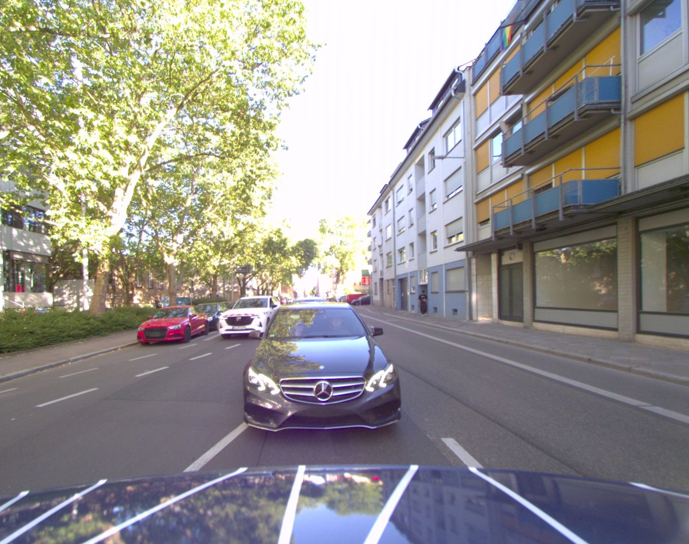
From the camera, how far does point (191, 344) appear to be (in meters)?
12.2

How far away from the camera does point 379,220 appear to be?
41436 mm

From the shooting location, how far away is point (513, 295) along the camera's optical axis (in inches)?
593

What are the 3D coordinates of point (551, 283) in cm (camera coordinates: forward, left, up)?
(1394, -783, -52)

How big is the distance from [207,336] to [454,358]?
1052 centimetres

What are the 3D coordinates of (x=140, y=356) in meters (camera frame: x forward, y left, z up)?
(9.76, 6.61, -2.71)

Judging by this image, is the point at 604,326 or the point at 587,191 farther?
the point at 604,326

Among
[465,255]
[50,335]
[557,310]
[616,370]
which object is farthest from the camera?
[465,255]

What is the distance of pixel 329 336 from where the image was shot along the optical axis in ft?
18.7

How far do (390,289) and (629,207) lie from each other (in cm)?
2702

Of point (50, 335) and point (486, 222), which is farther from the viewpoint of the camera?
point (486, 222)

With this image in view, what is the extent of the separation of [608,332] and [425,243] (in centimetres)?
1719

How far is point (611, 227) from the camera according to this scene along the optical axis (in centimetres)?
1066

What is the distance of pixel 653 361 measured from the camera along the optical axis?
26.5ft

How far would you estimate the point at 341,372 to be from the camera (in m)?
3.71

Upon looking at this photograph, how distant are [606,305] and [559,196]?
20.6ft

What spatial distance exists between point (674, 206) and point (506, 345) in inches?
201

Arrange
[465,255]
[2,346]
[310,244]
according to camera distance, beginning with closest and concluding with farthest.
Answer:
1. [2,346]
2. [465,255]
3. [310,244]

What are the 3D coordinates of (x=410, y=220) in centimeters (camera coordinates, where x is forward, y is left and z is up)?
(2936, -530, 417)

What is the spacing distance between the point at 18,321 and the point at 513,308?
750 inches

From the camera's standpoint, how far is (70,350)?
33.0ft

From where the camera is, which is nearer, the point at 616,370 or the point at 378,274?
the point at 616,370

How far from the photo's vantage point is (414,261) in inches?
1101
